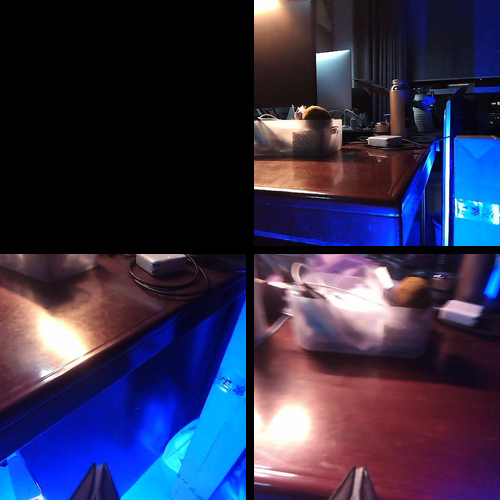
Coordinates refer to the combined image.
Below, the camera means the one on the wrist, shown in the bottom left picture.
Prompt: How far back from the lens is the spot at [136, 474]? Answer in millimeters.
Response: 870 millimeters

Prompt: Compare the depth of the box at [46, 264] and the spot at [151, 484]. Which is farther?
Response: The spot at [151, 484]

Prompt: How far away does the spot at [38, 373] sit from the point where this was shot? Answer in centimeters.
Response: 25 centimeters

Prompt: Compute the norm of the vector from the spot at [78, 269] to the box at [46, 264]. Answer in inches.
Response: 3 inches

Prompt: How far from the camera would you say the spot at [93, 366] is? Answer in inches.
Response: 11 inches

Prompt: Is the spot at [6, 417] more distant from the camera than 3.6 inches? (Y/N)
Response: Y

